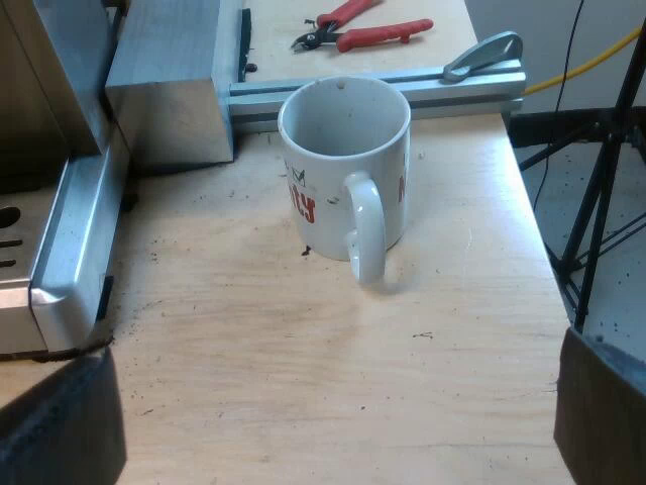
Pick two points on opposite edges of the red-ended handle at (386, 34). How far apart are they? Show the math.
Real size ≈ 9.2 cm
Opposite edges: (336, 42), (429, 29)
Size in the image = √((429 − 336)² + (42 − 29)²) = 94 px
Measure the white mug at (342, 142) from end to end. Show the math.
Real size ≈ 12.3 cm
Opposite edges: (339, 259), (345, 77)
Size in the image = √((345 − 339)² + (259 − 77)²) = 182 px
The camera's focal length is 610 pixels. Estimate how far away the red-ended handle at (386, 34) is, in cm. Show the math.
Distance = focal length × real size / size in the image = 610 × 9.2 / 94 = 59.7 cm
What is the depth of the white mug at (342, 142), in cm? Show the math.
Distance = focal length × real size / size in the image = 610 × 12.3 / 182 = 41.2 cm
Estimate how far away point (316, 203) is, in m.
0.39
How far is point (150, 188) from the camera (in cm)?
49.9
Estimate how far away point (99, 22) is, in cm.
46.6
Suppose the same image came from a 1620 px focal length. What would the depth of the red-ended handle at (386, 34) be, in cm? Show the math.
Distance = focal length × real size / size in the image = 1620 × 9.2 / 94 = 158.6 cm
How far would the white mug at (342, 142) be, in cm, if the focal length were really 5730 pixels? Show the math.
Distance = focal length × real size / size in the image = 5730 × 12.3 / 182 = 387.2 cm
